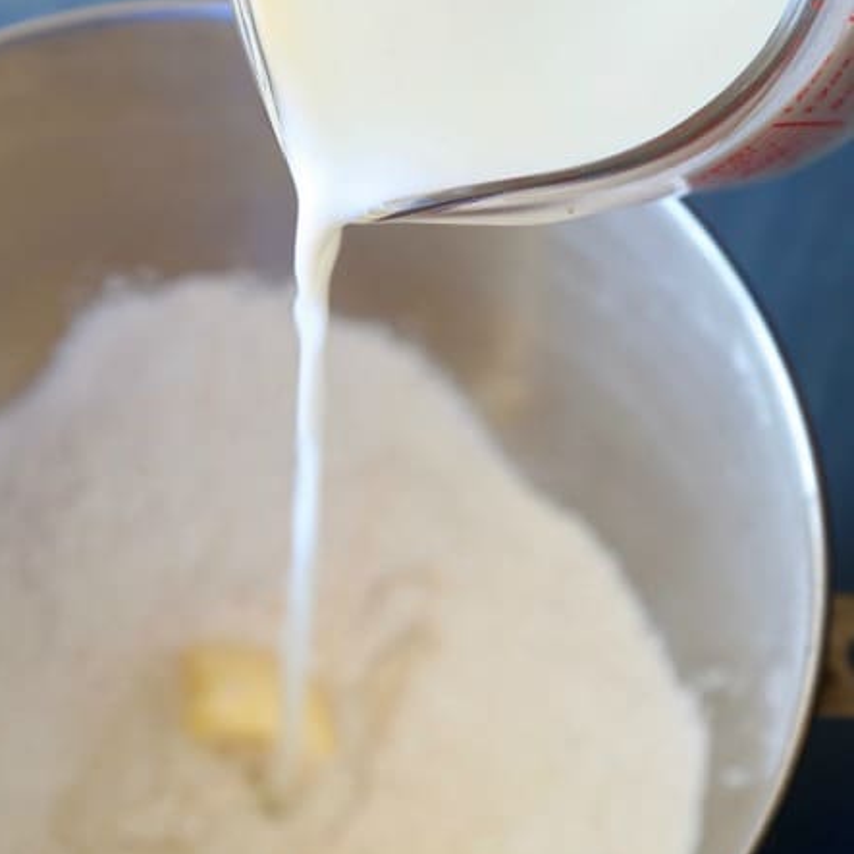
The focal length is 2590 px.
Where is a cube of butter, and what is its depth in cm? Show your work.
Position in the image: (247, 700)
Endpoints: (182, 669), (334, 743)
Span in pixels = sqrt((334 - 182)^2 + (743 - 669)^2) = 169 px
Physical span ≈ 3.3 cm
Depth = focal length * physical span / span in pixels = 2590 * 3.3 / 169 = 50.6 cm
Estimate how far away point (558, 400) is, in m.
0.528
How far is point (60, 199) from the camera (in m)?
0.527
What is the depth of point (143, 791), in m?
0.494
